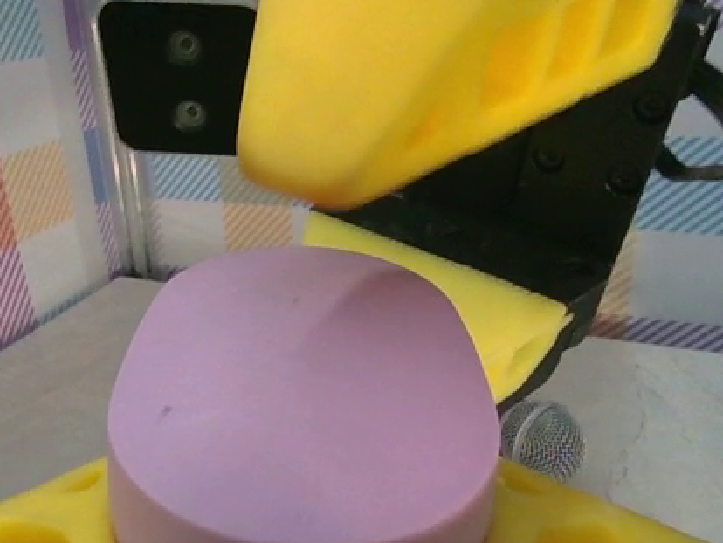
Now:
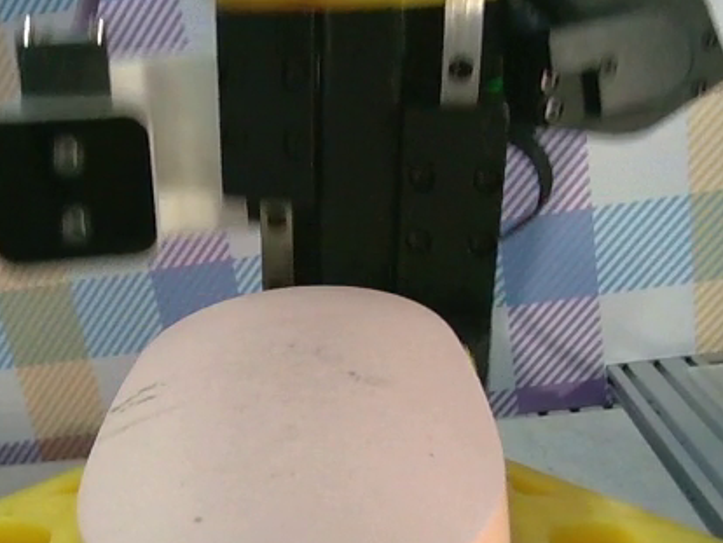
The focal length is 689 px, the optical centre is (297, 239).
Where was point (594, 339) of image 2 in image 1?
out of view
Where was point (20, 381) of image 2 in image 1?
[223, 215]
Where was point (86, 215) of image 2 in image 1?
moved
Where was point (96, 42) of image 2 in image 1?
moved
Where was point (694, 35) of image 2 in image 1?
out of view
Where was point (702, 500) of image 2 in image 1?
out of view
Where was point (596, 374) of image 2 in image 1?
out of view
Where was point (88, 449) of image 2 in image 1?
hidden
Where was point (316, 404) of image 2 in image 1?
moved
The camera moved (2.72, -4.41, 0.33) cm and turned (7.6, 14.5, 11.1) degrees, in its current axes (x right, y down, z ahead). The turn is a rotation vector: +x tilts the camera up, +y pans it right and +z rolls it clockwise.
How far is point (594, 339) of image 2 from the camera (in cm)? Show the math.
Match in image 1: out of view, so can't triangulate
Depth by eye ≈ 67.4 cm
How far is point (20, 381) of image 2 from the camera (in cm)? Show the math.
Match in image 1: (223, 215)
Lens distortion: small
Without the rotation = (223, 215) rotated by (-7.6, -14.5, -11.1) degrees = (43, 341)
Parallax in y = 341 − 381 = -40 px
Pixels from centre = 341 − 239 = 102 px
Depth = (focal length × move down − pixels from centre × move ahead) / parallax = (689 × (-4.41) − 102 × 0.33) / (-40) = (-3038.49 − 33.66) / (-40) = -3072.15 / (-40) = 76.8 cm
